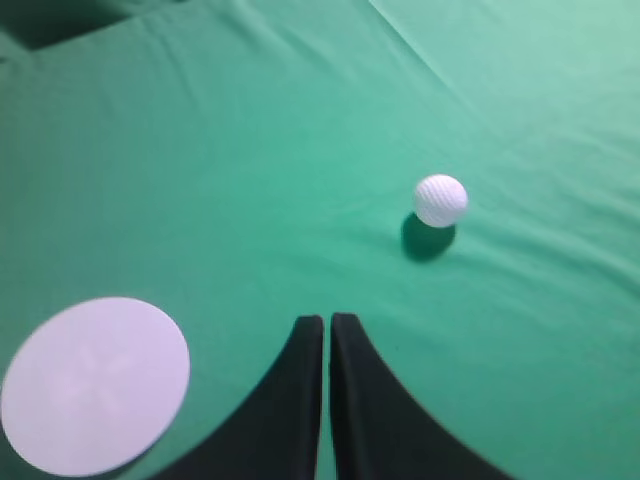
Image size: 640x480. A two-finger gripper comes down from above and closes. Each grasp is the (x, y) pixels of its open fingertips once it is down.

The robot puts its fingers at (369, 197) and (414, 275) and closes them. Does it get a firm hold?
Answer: No

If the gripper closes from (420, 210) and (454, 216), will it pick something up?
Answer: No

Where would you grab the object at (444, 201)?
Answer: [[398, 206], [477, 220]]

